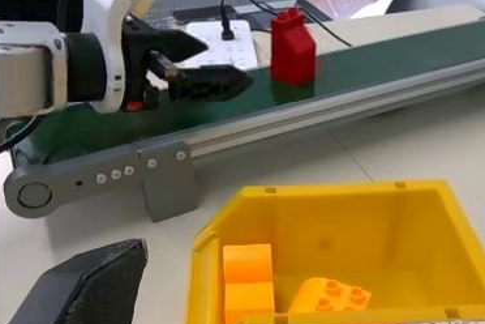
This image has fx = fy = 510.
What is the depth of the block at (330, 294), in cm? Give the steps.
Actual size ≈ 4.5 cm
Edge pixels: (296, 295), (369, 293)
Size in the image = √((369 - 296)² + (295 - 293)²) = 73 px
Distance from the camera = focal length · actual size / size in the image = 510 · 4.5 / 73 = 31.4 cm
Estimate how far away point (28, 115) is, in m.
0.365
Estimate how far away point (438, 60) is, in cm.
53.9
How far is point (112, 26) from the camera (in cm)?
36.1
